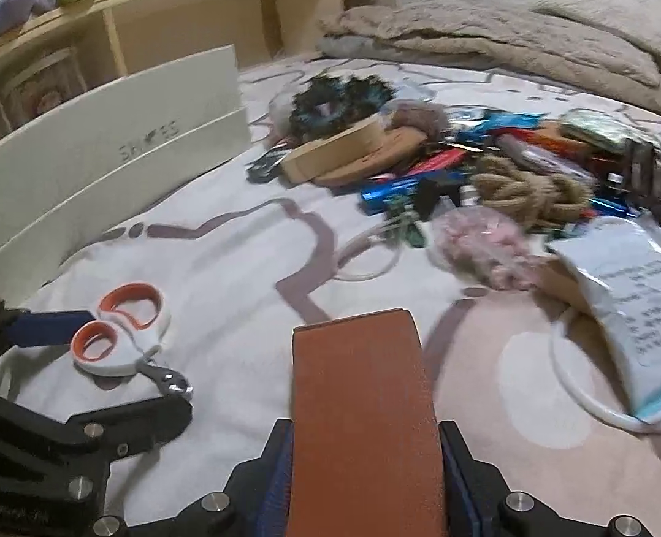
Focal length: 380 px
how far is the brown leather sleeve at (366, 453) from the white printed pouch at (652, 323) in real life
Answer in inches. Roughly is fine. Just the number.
5
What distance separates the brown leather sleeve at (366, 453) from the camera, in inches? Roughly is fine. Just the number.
4
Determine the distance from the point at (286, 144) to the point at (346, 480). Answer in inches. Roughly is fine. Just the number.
12
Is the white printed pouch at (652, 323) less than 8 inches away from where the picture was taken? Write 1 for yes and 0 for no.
1
